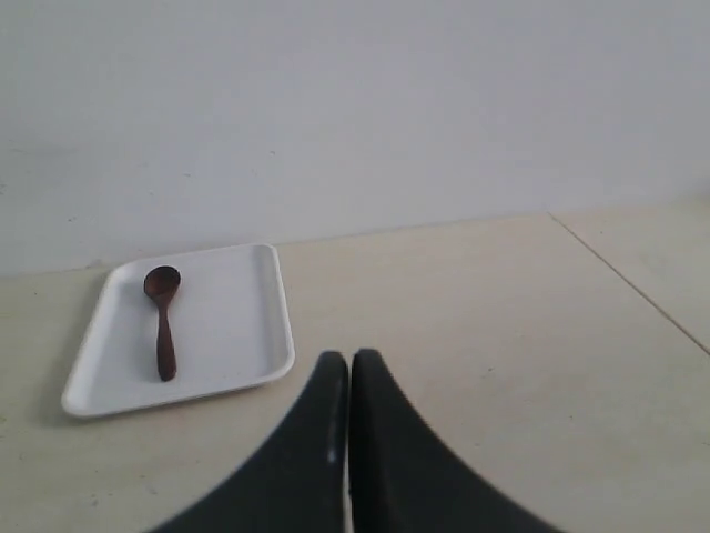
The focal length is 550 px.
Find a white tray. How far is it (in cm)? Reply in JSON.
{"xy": [227, 315], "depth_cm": 57.2}
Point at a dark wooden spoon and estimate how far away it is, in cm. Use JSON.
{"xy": [161, 283], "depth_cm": 61.2}
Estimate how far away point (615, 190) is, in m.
0.735
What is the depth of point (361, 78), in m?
0.612
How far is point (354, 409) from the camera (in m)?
0.094
